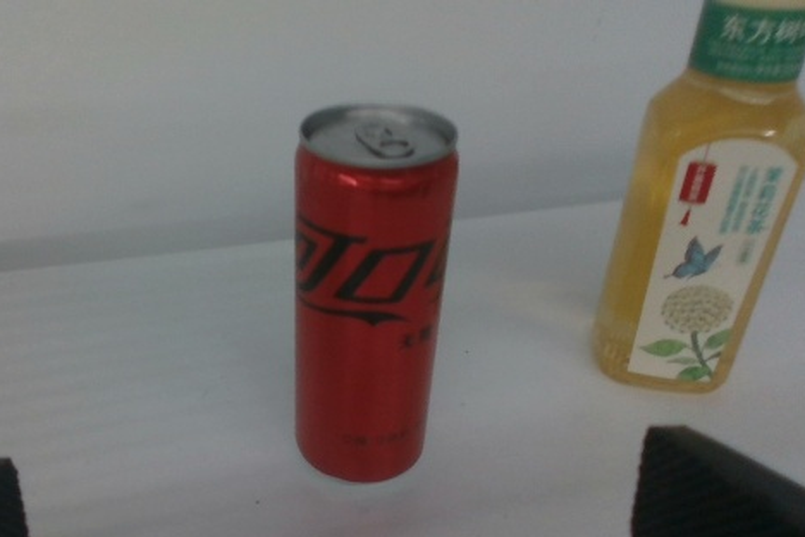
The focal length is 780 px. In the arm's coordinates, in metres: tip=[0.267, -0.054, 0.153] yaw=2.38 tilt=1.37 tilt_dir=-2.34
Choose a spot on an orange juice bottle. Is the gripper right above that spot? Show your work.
Orange juice bottle: pixel (704, 205)
Spot straight below the gripper: below the picture
Gap right in the picture ≈ 0.165 m
Gap up in the picture ≈ 0.203 m
Picture right, in the arm's axes = (cos(yaw), sin(yaw)) = (cos(2.38), sin(2.38)) = (-0.724, 0.690)
Picture up, in the arm's axes = (-sin(yaw), cos(yaw)) = (-0.690, -0.724)
Move = gap right × picture right + gap up × picture up = 0.165 × (-0.724, 0.690) + 0.203 × (-0.690, -0.724) = (-0.260, -0.033) m
Goal = tip + move = (0.267, -0.054) + (-0.260, -0.033) = (0.007, -0.087) m
Distance to move = √((-0.260)² + (-0.033)²) = 0.262 m
Lined up (within 0.02 m)? 0.262 ≥ 0.02, so no
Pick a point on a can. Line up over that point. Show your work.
Can: pixel (372, 293)
Spot straight below the gripper: below the picture
Gap right in the picture ≈ 0.025 m
Gap up in the picture ≈ 0.145 m
Picture right, in the arm's axes = (cos(yaw), sin(yaw)) = (cos(2.38), sin(2.38)) = (-0.724, 0.690)
Picture up, in the arm's axes = (-sin(yaw), cos(yaw)) = (-0.690, -0.724)
Move = gap right × picture right + gap up × picture up = 0.025 × (-0.724, 0.690) + 0.145 × (-0.690, -0.724) = (-0.118, -0.088) m
Goal = tip + move = (0.267, -0.054) + (-0.118, -0.088) = (0.149, -0.142) m
Distance to move = √((-0.118)² + (-0.088)²) = 0.147 m
Lined up already (within 0.02 m)? 0.147 ≥ 0.02, so no
